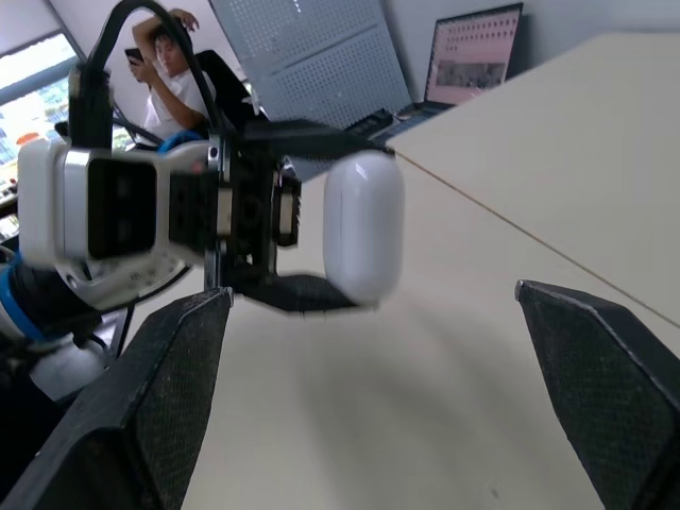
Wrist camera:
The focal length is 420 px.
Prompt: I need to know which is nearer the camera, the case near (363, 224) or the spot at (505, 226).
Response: case near (363, 224)

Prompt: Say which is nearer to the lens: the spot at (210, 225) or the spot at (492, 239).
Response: spot at (210, 225)

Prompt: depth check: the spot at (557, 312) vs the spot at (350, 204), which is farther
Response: spot at (350, 204)

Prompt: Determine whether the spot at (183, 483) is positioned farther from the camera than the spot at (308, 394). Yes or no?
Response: No

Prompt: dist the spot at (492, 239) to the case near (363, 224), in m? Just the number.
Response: 0.265

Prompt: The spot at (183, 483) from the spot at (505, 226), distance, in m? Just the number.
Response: 0.357

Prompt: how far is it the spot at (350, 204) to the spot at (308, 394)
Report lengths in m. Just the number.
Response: 0.199

